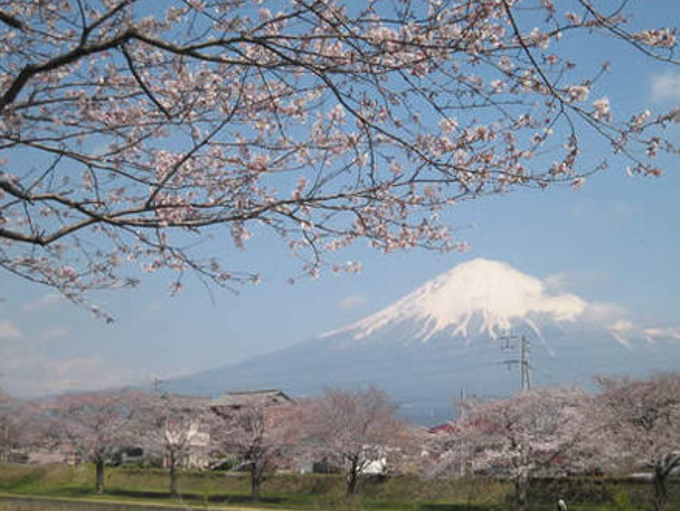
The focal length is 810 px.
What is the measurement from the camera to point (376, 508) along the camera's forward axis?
41.2m

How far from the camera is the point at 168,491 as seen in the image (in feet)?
161

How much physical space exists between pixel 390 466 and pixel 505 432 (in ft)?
33.6

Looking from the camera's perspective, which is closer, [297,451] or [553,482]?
[553,482]

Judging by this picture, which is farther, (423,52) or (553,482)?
(553,482)

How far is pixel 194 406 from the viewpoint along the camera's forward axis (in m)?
57.7

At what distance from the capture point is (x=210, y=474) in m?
53.7

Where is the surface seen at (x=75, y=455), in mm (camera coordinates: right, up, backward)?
(-19213, -14538, -59436)

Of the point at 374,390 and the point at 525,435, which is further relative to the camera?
the point at 374,390

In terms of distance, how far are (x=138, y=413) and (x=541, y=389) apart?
27.8 meters

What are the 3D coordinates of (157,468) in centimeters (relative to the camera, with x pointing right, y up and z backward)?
(-1357, -1582, -6087)

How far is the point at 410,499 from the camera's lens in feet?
145

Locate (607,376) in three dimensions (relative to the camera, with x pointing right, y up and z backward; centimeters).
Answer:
(1412, -638, -4282)

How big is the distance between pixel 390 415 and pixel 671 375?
53.6 feet

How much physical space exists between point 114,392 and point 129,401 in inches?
67.9

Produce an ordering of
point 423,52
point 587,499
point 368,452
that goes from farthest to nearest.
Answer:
point 368,452 > point 587,499 > point 423,52

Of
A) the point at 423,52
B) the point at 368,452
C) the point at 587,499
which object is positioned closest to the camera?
the point at 423,52

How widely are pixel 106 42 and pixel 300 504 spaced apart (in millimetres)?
41161

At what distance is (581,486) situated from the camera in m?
40.3

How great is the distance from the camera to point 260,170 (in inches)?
299

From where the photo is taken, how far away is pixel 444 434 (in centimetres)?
4551

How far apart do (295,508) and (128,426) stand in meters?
19.9

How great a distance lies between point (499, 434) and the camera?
42885 millimetres
